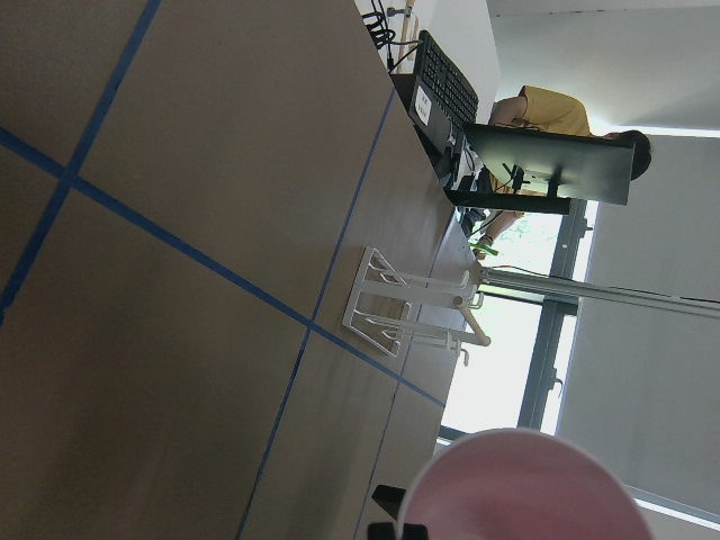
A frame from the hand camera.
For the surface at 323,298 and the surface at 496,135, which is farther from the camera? surface at 496,135
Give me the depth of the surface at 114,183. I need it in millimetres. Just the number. 417
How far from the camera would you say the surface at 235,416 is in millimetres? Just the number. 607
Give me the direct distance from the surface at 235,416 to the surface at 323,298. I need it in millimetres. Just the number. 208
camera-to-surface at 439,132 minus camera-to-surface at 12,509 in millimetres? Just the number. 751
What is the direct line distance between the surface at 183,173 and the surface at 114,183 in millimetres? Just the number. 74
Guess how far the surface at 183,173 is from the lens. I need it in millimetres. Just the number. 479
